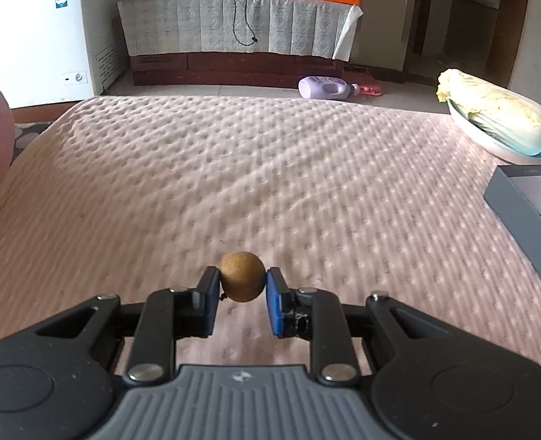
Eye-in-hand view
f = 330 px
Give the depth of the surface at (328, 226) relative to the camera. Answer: 10.3 inches
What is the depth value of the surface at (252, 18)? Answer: 54.2 inches
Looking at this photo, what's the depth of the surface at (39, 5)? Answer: 39.4 inches
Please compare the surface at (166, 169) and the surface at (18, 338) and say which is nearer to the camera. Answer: the surface at (18, 338)
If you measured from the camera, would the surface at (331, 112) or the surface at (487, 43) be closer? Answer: the surface at (331, 112)
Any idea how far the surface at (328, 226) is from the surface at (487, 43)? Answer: 124.6 inches
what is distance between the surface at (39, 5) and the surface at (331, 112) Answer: 61.6 inches
